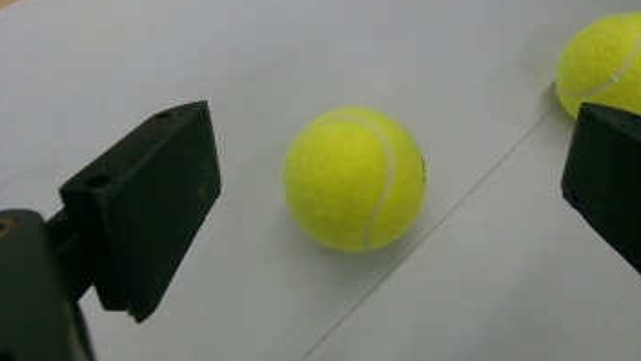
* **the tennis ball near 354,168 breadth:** 6.0 cm
